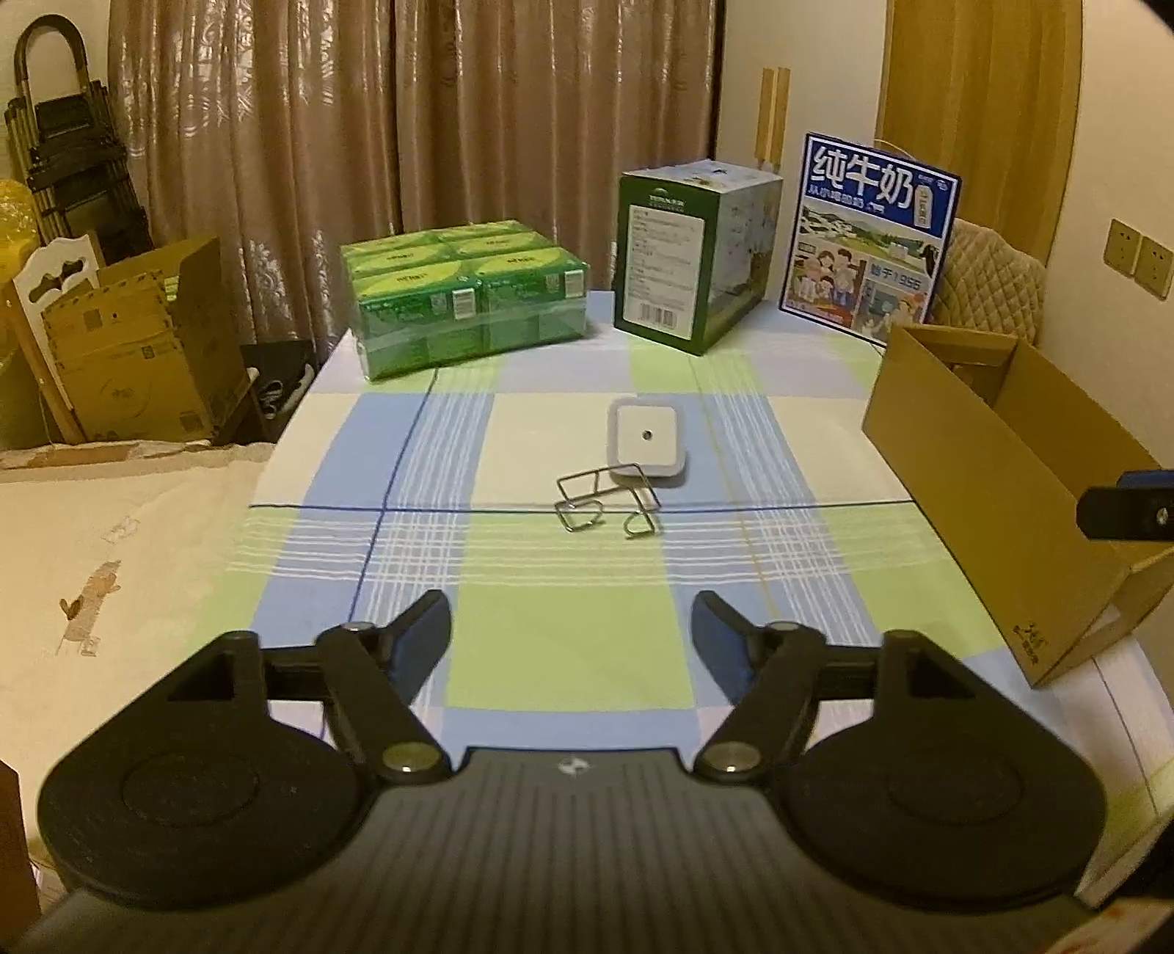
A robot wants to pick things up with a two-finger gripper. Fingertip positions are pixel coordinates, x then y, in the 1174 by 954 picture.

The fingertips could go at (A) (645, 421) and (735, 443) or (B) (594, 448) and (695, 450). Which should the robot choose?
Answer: B

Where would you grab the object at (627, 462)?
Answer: [[593, 443], [695, 443]]

